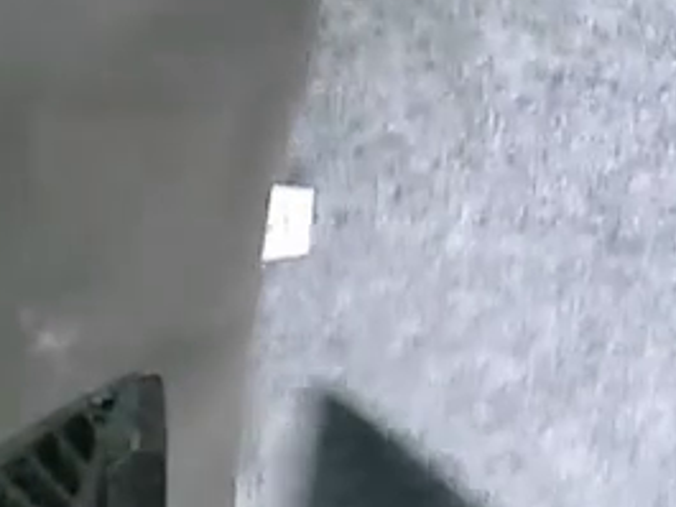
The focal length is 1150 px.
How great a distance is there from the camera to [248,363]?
254mm

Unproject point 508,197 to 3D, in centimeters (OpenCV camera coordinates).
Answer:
(4.1, -1.4, 28.2)

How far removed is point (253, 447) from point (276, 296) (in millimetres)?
35

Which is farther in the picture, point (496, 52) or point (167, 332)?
point (496, 52)

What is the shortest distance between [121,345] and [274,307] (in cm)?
4.3

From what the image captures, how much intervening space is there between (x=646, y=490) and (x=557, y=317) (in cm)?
5.9

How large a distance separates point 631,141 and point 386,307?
79mm

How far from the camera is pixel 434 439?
283 millimetres

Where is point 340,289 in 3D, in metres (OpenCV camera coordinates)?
(0.001, 0.008, 0.264)

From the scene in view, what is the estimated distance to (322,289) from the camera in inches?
10.33

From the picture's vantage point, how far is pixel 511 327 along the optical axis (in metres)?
0.288

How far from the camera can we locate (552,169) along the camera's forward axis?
286 mm

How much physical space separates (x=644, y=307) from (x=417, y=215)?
0.074m

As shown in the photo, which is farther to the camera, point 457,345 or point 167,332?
point 457,345

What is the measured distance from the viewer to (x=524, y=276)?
0.287 m

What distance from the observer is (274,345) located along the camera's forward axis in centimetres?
25.9

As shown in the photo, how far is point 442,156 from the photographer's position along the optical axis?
0.271m

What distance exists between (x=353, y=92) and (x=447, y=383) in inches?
2.97

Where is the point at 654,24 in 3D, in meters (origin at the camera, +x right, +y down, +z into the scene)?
(0.079, -0.058, 0.294)

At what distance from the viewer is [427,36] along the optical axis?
0.265 metres
